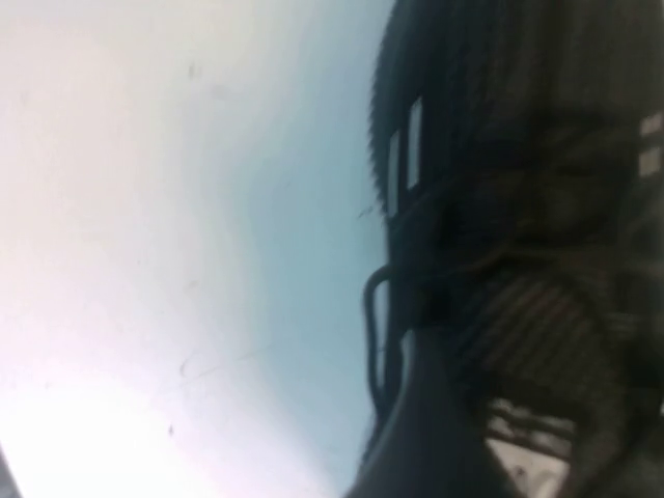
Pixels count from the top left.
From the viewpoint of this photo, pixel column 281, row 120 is 226 mm away.
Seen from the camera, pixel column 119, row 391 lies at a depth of 253 mm.
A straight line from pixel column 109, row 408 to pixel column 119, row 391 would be 9 mm long.
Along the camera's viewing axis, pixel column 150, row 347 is 248 mm out.
